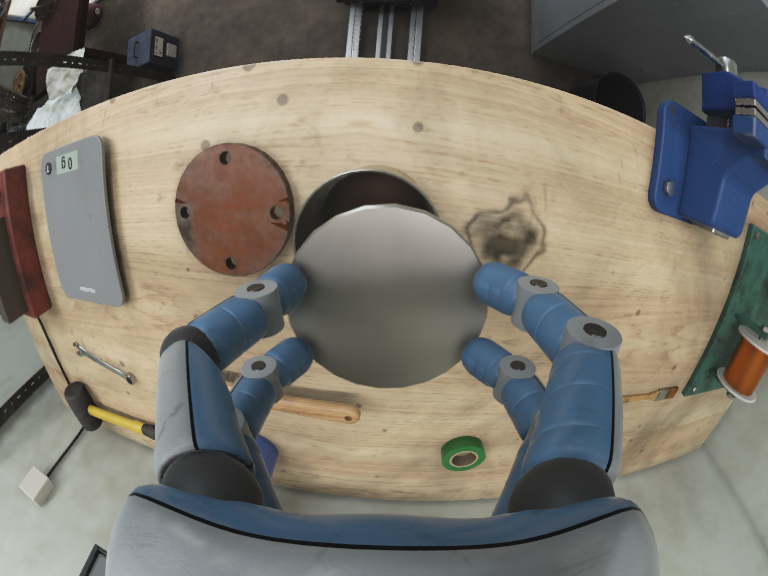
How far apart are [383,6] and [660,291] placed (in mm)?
1194

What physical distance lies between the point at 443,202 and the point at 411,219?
0.156m

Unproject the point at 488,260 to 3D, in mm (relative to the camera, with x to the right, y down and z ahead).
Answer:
(99, -26, 284)

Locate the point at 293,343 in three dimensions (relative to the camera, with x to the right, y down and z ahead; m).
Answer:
(-0.041, 0.025, 0.136)

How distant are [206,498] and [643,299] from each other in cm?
43.3

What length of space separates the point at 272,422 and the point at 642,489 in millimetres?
767

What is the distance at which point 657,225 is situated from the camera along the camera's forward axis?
0.256 meters

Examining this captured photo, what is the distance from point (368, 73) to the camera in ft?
0.723

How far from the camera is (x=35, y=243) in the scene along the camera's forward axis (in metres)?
0.287

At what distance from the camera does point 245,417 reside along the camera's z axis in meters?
0.097

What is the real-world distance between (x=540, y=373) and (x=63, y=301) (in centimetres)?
73.6

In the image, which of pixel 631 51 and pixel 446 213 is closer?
pixel 446 213

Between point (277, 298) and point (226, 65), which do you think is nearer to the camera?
point (277, 298)

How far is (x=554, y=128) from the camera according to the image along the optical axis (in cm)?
23.0

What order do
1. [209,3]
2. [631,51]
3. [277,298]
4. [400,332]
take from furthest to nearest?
[209,3], [631,51], [400,332], [277,298]

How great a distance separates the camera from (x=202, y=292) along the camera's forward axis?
310 mm

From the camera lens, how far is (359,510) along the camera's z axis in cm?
44.5

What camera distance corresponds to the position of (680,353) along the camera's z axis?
12.88 inches

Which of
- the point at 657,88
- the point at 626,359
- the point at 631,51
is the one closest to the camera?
the point at 626,359

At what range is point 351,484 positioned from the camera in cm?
44.5

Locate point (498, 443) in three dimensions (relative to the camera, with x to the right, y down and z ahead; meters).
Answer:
(0.165, 0.224, 0.393)

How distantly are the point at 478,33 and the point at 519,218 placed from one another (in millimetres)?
1079

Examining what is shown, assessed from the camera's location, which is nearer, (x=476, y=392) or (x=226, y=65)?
(x=476, y=392)
